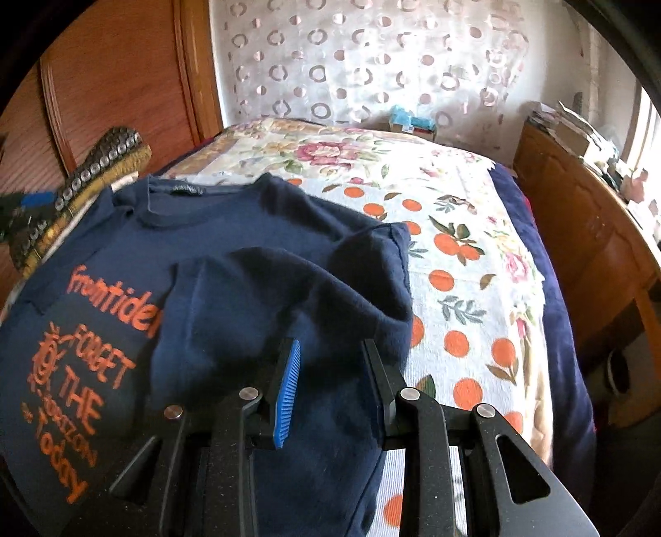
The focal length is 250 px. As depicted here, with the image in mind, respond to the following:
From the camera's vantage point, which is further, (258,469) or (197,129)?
(197,129)

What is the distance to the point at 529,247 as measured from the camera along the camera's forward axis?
49.2 centimetres

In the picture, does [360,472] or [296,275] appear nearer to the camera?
[360,472]

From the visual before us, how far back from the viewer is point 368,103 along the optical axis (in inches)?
56.49

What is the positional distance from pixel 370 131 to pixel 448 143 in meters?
0.815

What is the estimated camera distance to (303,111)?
1563 millimetres

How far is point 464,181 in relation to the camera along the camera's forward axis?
693 mm

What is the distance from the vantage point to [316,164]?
754 mm

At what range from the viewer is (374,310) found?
0.432ft

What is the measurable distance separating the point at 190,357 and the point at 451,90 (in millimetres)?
1908

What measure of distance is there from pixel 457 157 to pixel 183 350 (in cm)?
107.4

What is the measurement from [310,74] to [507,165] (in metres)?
1.545

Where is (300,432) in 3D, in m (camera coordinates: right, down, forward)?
(-0.013, 0.067, 0.102)

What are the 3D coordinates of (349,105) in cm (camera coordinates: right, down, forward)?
(13.1, -122.5, 146.8)

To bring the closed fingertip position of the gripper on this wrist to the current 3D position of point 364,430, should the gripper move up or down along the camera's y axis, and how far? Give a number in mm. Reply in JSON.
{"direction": "down", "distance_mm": 29}

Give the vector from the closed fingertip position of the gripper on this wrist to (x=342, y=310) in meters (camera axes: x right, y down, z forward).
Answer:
(0.005, -0.022, 0.005)

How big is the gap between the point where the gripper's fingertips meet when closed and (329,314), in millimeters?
21

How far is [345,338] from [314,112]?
189.9 cm

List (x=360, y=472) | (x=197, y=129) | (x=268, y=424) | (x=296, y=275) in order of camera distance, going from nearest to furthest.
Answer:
1. (x=268, y=424)
2. (x=360, y=472)
3. (x=296, y=275)
4. (x=197, y=129)

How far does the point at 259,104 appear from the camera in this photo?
156.8 cm

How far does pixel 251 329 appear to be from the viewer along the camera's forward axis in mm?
136

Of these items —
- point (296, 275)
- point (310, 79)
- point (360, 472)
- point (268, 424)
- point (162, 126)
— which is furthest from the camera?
point (310, 79)

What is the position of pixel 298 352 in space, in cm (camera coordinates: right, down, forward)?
(-1.4, 3.0, 11.0)

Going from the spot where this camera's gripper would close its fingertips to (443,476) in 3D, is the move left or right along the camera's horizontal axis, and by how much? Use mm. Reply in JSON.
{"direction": "right", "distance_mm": 25}

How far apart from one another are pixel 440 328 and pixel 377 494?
10.2 cm

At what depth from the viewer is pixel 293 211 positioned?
0.203m

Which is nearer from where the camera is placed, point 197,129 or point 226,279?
point 226,279
